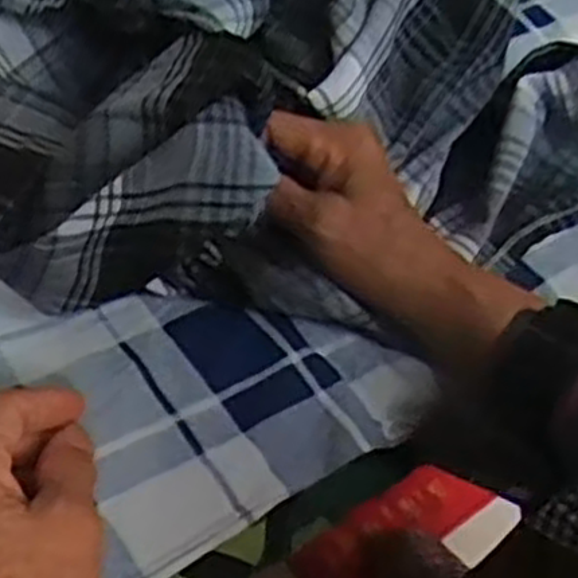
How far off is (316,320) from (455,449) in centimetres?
9.4

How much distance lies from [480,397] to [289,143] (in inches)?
6.25

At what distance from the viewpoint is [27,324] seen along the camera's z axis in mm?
448

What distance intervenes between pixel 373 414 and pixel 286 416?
0.147 ft

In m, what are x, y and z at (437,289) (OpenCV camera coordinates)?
(0.071, 0.001, 0.484)

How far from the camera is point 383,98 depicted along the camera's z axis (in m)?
0.544

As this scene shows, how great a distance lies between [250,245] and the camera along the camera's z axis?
488mm

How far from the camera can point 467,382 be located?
49.0cm

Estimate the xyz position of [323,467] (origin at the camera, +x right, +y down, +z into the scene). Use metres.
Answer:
(0.016, 0.085, 0.454)

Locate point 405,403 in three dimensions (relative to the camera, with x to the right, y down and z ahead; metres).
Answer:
(0.058, 0.059, 0.494)

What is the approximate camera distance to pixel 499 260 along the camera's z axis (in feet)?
1.859

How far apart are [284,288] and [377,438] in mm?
89

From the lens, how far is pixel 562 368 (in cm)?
47.3

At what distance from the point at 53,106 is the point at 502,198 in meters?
0.253

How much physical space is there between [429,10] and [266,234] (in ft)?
0.611

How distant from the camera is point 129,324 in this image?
47.2cm

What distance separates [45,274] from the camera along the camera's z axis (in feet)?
1.373

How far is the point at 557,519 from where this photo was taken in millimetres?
459
